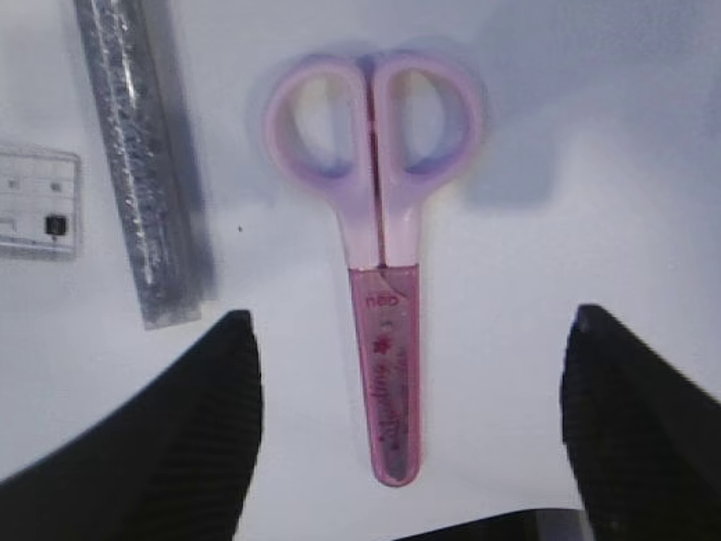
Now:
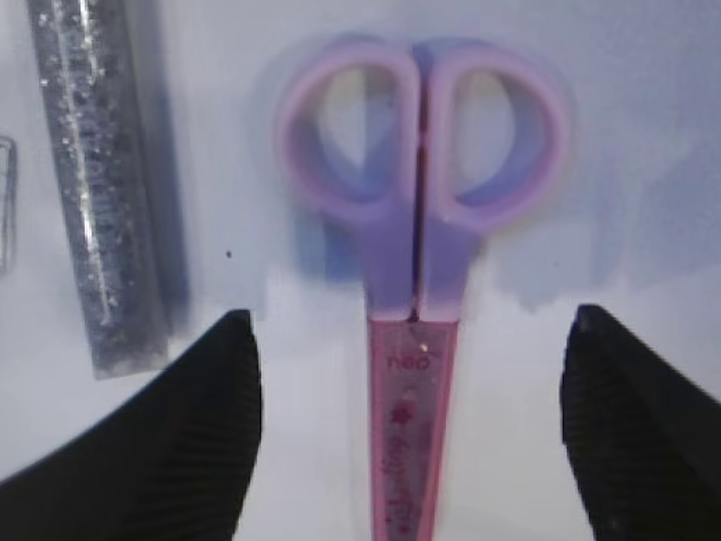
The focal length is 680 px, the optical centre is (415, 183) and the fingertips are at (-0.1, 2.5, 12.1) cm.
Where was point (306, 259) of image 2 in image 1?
[297, 227]
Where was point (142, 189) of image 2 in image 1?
[171, 179]
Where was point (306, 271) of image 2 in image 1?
[298, 237]
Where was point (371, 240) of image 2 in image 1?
[342, 206]
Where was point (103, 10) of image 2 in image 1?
[136, 53]
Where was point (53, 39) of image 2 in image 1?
[103, 75]
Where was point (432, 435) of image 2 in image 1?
[409, 359]
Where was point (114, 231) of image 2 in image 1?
[152, 210]
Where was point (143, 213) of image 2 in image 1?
[173, 197]
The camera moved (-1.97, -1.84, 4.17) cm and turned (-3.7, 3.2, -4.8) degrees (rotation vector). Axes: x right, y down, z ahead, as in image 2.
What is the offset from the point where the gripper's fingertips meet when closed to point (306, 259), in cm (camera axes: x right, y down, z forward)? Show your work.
In image 1: (297, 227)
Lens distortion: small
With the camera's turn undone = (297, 227) rotated by (3.7, -3.2, 4.8) degrees = (256, 172)
Shift in y = 172 − 259 = -87 px
Pixels from centre = 172 − 183 = -11 px
Depth = (focal length × move down − pixels from centre × move ahead) / shift = (680 × (-1.84) − (-11) × 4.17) / (-87) = (-1251.2 − (-45.87)) / (-87) = -1205.33 / (-87) = 13.9 cm
Right of the camera = (x − centre x) × depth / focal length = (306 − 415) × 13.9 / 680 = -2.2 cm
Down from the camera = (y − centre y) × depth / focal length = (259 − 183) × 13.9 / 680 = 1.6 cm
Offset = (right, down, depth) − fingertips = (-2.2, 1.6, 13.9) − (-0.1, 2.5, 12.1) = (-2.1, -0.9, 1.8) cm
Between the fingers? no
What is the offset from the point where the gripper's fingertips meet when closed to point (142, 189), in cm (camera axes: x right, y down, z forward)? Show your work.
In image 1: (171, 179)
Lens distortion: small
With the camera's turn undone = (171, 179) rotated by (3.7, -3.2, 4.8) degrees = (129, 112)
Shift in y = 112 − 189 = -77 px
Pixels from centre = 112 − 183 = -71 px
Depth = (focal length × move down − pixels from centre × move ahead) / shift = (680 × (-1.84) − (-71) × 4.17) / (-77) = (-1251.2 − (-296.07)) / (-77) = -955.13 / (-77) = 12.4 cm
Right of the camera = (x − centre x) × depth / focal length = (142 − 415) × 12.4 / 680 = -5.0 cm
Down from the camera = (y − centre y) × depth / focal length = (189 − 183) × 12.4 / 680 = 0.1 cm
Offset = (right, down, depth) − fingertips = (-5.0, 0.1, 12.4) − (-0.1, 2.5, 12.1) = (-4.9, -2.4, 0.3) cm
Between the fingers? no
